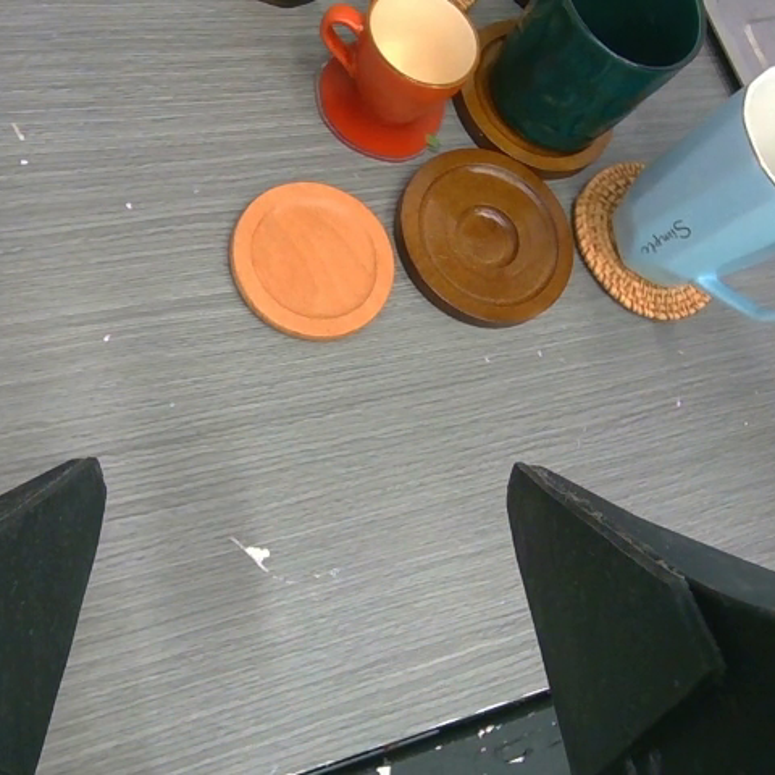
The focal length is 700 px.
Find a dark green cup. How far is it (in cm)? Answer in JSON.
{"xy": [594, 52], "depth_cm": 35.1}
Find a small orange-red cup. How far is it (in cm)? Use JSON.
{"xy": [409, 60], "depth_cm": 35.6}
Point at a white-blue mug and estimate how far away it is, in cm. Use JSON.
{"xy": [761, 181], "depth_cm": 32.2}
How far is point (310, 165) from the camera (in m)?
0.39
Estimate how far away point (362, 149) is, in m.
0.40
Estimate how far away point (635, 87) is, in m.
0.37
